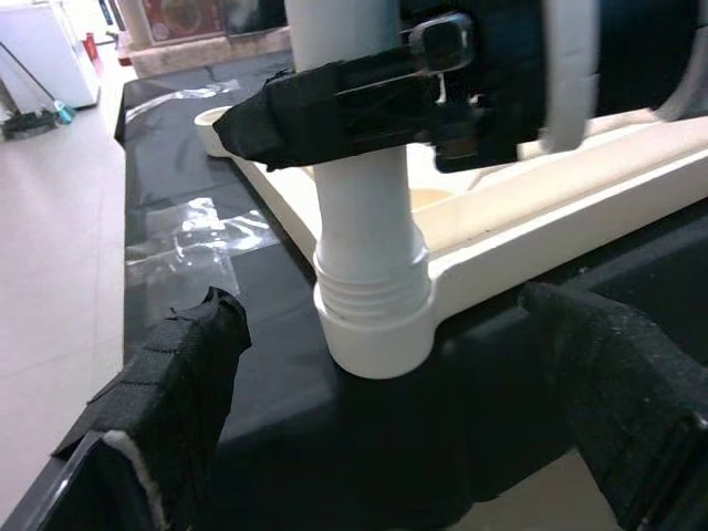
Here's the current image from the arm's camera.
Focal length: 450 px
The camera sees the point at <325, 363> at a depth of 0.231 m.
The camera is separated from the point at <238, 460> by 0.206 m.
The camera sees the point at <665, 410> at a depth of 0.062 m.
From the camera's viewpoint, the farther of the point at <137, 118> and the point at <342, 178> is the point at <137, 118>.
